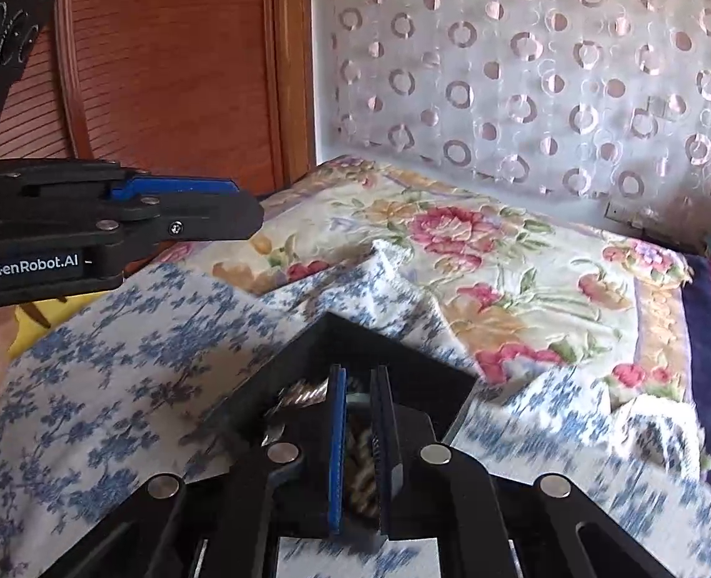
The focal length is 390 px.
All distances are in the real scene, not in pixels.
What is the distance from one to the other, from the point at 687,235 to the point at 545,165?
2.804 feet

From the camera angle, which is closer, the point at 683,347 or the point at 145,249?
the point at 145,249

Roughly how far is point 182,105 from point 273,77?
0.378m

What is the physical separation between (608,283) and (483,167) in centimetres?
119.4

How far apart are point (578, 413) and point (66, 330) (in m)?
0.713

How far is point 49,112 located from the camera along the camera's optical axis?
1.959 feet

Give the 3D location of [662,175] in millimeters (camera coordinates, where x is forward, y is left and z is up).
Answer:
(1354, -1478, 538)

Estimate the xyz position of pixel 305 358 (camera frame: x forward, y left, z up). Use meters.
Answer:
(0.286, 0.037, -0.052)

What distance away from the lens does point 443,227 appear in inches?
43.82

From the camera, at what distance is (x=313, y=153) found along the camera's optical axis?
7.681 ft

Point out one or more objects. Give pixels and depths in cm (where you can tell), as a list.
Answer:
- tray (396,355): 26.9 cm
- pearl necklace (359,462)
- wooden wardrobe (159,18): 71.3 cm
- blue floral cloth (109,362): 32.5 cm

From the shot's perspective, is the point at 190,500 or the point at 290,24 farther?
the point at 290,24

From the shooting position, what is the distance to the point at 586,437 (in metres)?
0.480

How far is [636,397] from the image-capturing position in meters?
0.531

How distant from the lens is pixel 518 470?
0.771ft

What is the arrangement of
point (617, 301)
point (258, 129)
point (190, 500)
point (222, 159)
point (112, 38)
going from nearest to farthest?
1. point (190, 500)
2. point (112, 38)
3. point (617, 301)
4. point (222, 159)
5. point (258, 129)

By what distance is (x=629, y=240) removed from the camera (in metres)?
1.014

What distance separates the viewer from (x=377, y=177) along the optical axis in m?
1.323
